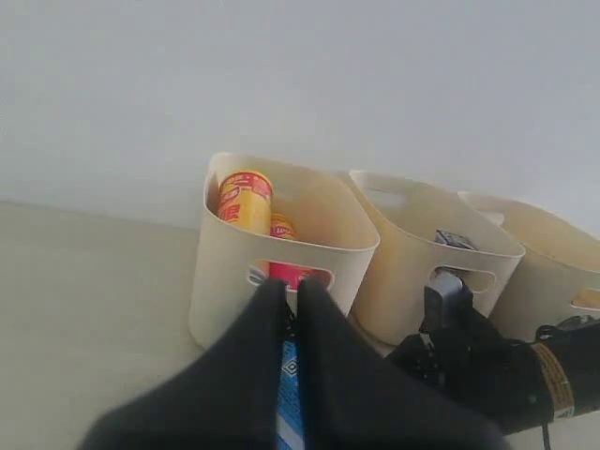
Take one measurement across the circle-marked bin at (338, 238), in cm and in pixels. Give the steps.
Actual size ~ 15.9 cm
Opposite edges: (198, 247), (366, 267)
Apparent size = sqrt((366 - 198)**2 + (267 - 247)**2) = 169 px
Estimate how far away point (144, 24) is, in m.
0.576
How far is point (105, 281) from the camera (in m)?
0.531
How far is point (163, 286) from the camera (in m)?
0.550
